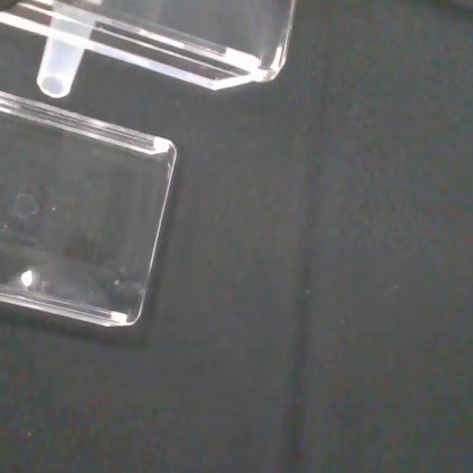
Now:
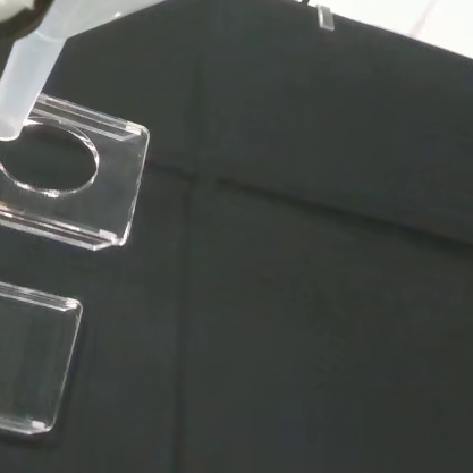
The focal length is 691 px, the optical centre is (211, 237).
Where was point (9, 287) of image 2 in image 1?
[76, 118]
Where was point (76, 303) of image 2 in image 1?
[168, 144]
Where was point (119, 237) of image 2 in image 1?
[266, 67]
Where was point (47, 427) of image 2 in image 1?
[130, 319]
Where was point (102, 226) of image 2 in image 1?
[227, 42]
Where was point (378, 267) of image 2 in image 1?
out of view
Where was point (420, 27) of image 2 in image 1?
out of view
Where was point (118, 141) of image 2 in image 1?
out of view
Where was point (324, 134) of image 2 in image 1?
out of view
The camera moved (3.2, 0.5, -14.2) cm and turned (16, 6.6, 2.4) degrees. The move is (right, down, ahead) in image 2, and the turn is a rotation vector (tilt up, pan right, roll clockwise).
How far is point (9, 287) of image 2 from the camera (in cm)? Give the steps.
Match in image 1: (76, 118)
Lens distortion: small
Corrected for the turn = (76, 118) rotated by (-16, -6.6, -2.4) degrees = (-9, 320)
Disparity in y = 320 - 287 = 33 px
Pixels from centre = 320 - 237 = 83 px
Depth = (focal length * move down - pixels from centre * move ahead) / disparity = (691 * 0.5 - 83 * (-14.2)) / 33 = (345.5 - (-1178.6)) / 33 = 1524.1 / 33 = 46.2 cm
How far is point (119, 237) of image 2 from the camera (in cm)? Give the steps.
Match in image 1: (266, 67)
Lens distortion: small
Corrected for the turn = (266, 67) rotated by (-16, -6.6, -2.4) degrees = (182, 263)
Disparity in x = 182 - 119 = 63 px
Pixels from centre = 182 - 211 = -29 px
Depth = (focal length * move right - pixels from centre * move ahead) / disparity = (691 * 3.2 - (-29) * (-14.2)) / 63 = (2211.2 - 411.8) / 63 = 1799.4 / 63 = 28.6 cm
